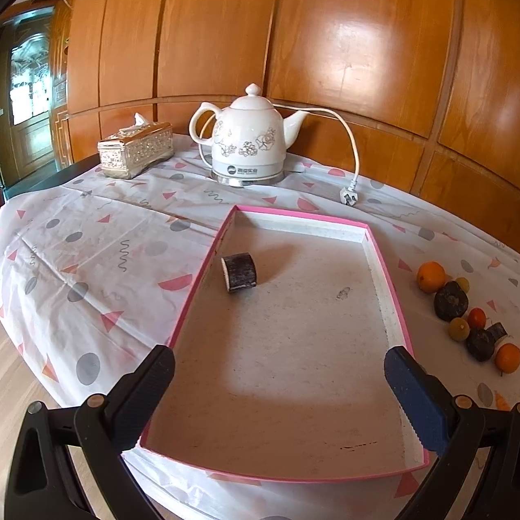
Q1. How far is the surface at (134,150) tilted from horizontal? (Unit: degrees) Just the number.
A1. 89

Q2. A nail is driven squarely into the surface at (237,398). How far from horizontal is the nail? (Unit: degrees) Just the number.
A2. 89

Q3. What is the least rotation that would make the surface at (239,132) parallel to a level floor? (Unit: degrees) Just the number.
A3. 70

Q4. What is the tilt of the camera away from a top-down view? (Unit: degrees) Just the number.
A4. 51

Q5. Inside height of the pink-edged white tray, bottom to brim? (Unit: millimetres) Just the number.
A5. 22

